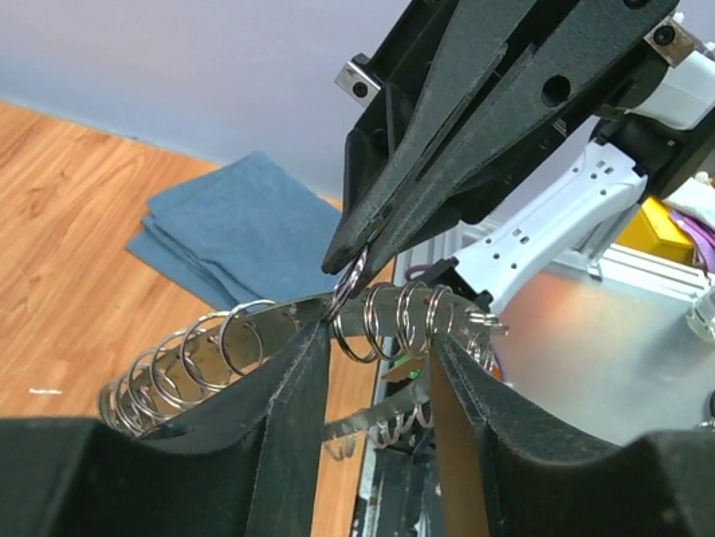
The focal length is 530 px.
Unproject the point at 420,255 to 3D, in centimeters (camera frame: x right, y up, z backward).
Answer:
(8.5, 1.7, -70.6)

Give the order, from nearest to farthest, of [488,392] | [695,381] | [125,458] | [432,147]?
1. [125,458]
2. [488,392]
3. [432,147]
4. [695,381]

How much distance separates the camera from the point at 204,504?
52 mm

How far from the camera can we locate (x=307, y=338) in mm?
127

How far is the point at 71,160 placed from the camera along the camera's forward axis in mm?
682

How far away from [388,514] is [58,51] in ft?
2.38

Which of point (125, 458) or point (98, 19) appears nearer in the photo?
point (125, 458)

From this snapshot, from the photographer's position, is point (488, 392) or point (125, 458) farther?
point (488, 392)

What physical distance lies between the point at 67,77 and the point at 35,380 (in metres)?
0.47

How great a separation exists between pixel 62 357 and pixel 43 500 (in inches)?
21.33

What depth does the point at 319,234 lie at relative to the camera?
2.189 feet

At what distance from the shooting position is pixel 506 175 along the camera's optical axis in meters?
0.19

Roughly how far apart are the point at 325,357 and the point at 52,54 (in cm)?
79.4

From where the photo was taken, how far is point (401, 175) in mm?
137

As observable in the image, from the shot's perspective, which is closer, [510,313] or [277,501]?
[277,501]

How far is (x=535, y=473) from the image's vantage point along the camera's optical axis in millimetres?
43

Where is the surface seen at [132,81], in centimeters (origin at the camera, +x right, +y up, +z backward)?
(-31.4, 26.1, -74.2)

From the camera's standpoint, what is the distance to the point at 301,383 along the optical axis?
10.1 centimetres

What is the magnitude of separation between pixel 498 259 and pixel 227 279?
297 millimetres

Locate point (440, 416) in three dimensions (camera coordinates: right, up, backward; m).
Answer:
(0.017, -0.031, -0.108)

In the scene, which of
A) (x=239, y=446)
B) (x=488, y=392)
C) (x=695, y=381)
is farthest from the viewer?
(x=695, y=381)

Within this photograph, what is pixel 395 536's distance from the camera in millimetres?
458

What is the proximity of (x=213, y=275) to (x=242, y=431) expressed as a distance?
0.54m
